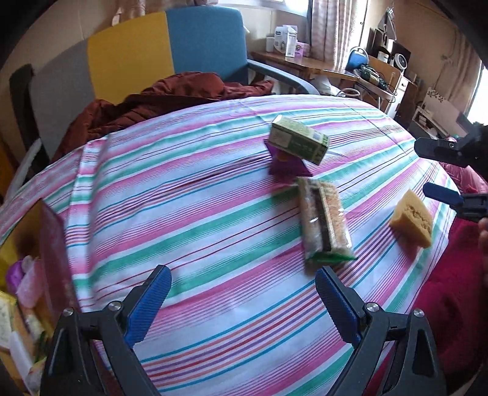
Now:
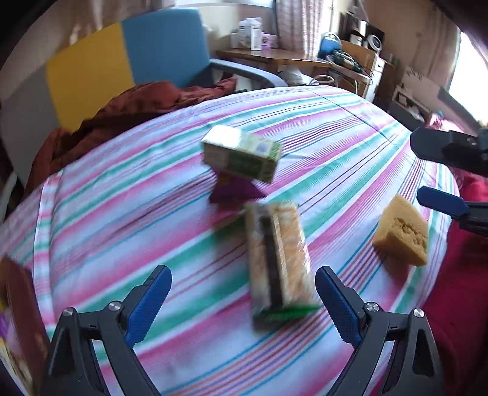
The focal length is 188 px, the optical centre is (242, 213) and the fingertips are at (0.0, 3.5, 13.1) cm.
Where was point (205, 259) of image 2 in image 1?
[266, 215]
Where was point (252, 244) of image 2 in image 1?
[306, 205]
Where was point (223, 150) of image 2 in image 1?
[288, 133]
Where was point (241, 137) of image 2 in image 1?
[301, 127]
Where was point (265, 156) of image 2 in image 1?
[320, 142]
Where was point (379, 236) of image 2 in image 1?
[394, 218]
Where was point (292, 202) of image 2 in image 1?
[331, 183]
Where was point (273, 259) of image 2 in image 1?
[322, 217]
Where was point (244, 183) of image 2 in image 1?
[298, 162]
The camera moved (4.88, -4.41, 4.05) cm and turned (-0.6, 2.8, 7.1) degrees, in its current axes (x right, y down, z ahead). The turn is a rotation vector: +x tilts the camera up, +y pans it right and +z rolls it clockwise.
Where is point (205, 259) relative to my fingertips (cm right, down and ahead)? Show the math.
Same point in image 1: (266, 215)
Lens distortion: small
Without the rotation = (266, 215) rotated by (0.6, -2.8, -7.1) degrees = (257, 211)
Shift in x = 257 - 205 = 52 px
Pixels from centre = 257 - 242 = 15 px
Depth = (focal length * move right - pixels from centre * move ahead) / shift = (188 * 4.88 - 15 * 4.05) / 52 = (917.44 - 60.75) / 52 = 856.69 / 52 = 16.5 cm
Right of the camera ≈ -3.4 cm
Down from the camera ≈ 4.2 cm
Offset = (right, down, depth) - fingertips = (-3.4, 4.2, 16.5) - (0.0, 3.5, 13.1) = (-3.4, 0.7, 3.4) cm
If I closed now, would that point be between the fingertips? no
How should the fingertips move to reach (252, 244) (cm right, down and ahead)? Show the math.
Same point in image 1: (306, 205)
Lens distortion: small
Without the rotation = (306, 205) rotated by (0.6, -2.8, -7.1) degrees = (294, 196)
Shift in y = 196 - 244 = -48 px
Pixels from centre = 196 - 213 = -17 px
Depth = (focal length * move down - pixels from centre * move ahead) / shift = (188 * (-4.41) - (-17) * 4.05) / (-48) = (-829.08 - (-68.85)) / (-48) = -760.23 / (-48) = 15.8 cm
Right of the camera = (x - centre x) * depth / focal length = (252 - 242) * 15.8 / 188 = 0.8 cm
Down from the camera = (y - centre y) * depth / focal length = (244 - 213) * 15.8 / 188 = 2.6 cm
Offset = (right, down, depth) - fingertips = (0.8, 2.6, 15.8) - (0.0, 3.5, 13.1) = (0.8, -0.9, 2.7) cm
If I closed now, would that point be between the fingertips? no
